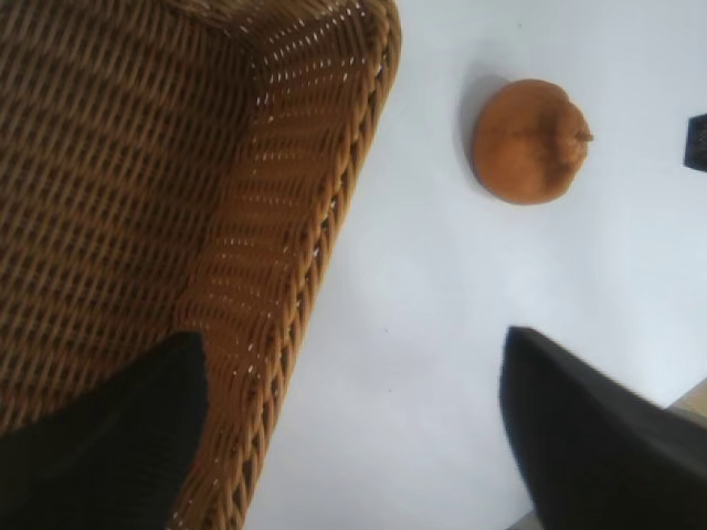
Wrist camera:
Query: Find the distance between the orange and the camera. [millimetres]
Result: 384 mm
